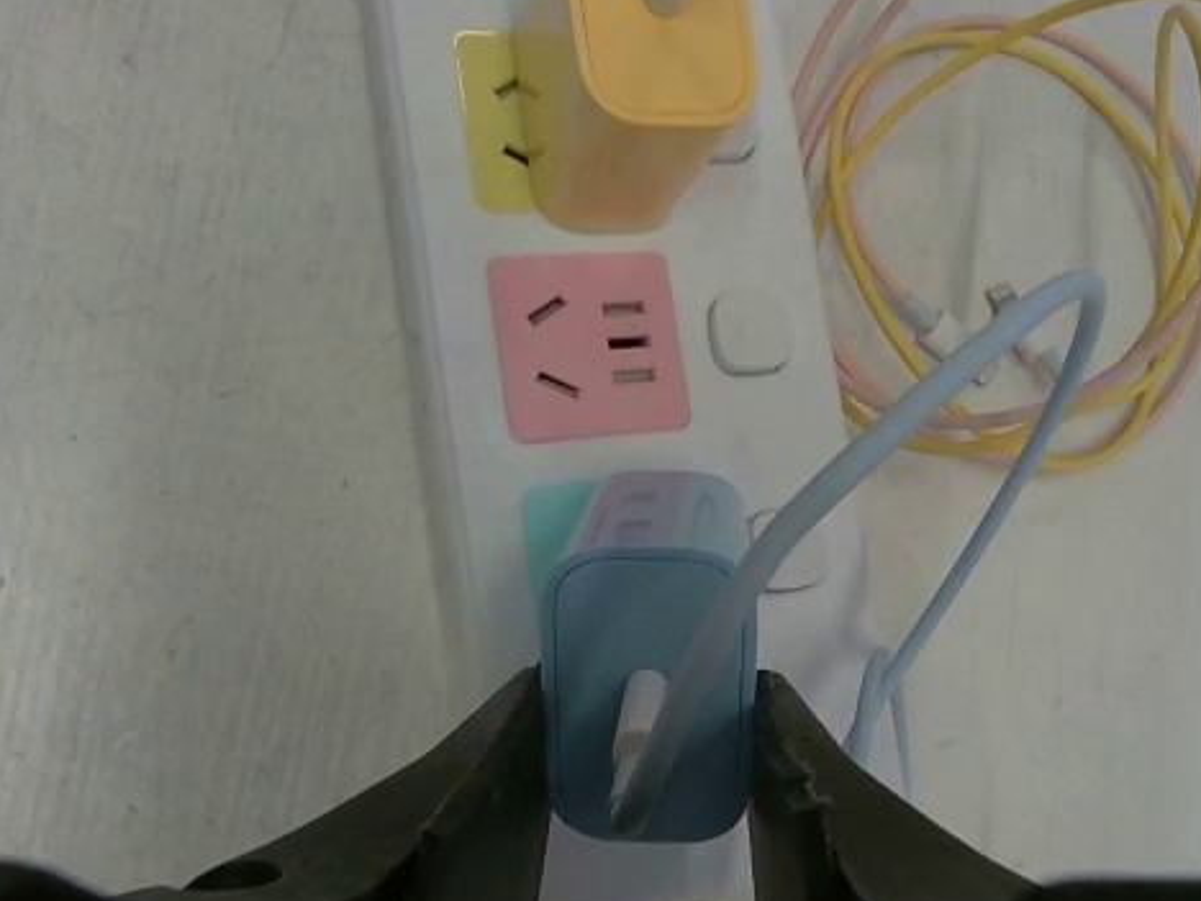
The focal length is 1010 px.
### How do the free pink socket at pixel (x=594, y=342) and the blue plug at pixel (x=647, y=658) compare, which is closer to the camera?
blue plug

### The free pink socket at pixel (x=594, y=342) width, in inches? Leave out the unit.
1.3

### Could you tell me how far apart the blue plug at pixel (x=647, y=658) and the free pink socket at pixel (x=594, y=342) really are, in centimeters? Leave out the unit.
6.9

